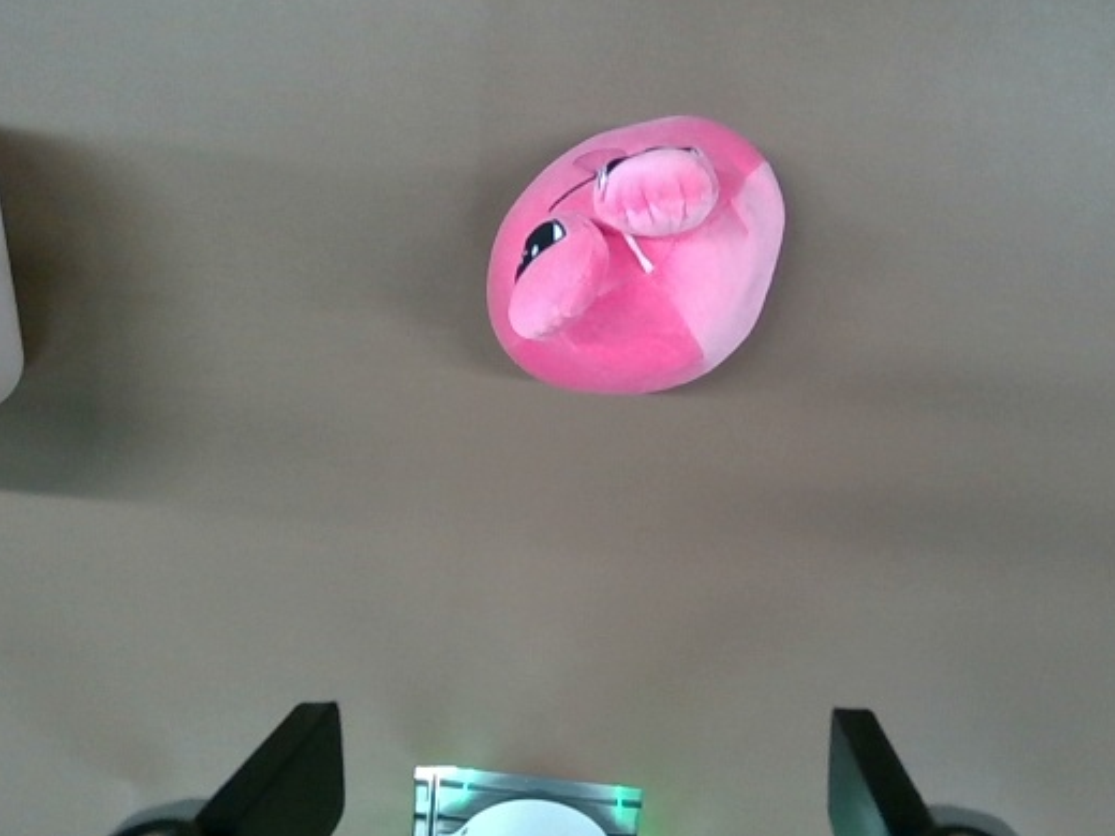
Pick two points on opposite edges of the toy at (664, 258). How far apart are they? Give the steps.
Actual size ~ 15.1 cm
Edge pixels: (499, 231), (770, 276)
Size in pixels = sqrt((770 - 499)**2 + (276 - 231)**2) = 275 px
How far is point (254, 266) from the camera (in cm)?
56.0
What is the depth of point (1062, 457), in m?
0.610
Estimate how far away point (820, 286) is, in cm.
56.7
